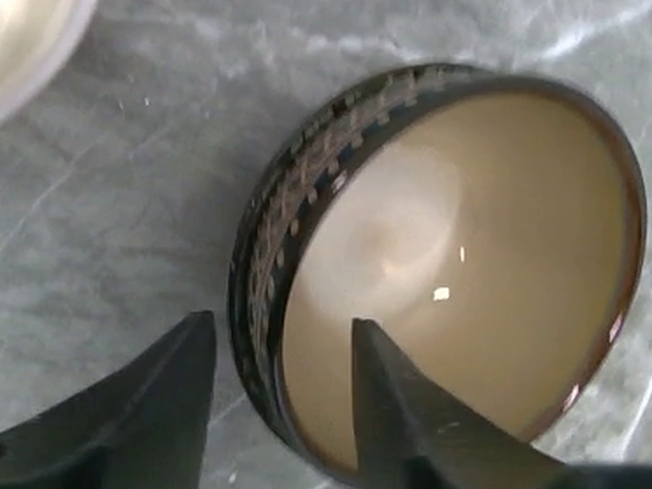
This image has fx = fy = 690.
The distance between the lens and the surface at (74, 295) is 205 mm.
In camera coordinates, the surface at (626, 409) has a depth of 304 mm.
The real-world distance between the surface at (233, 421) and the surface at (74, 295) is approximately 69 mm.
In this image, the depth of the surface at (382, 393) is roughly 101 mm.
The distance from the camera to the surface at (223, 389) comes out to 229 mm.
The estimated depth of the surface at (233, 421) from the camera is 232 mm.
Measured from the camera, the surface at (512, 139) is 180 mm away.
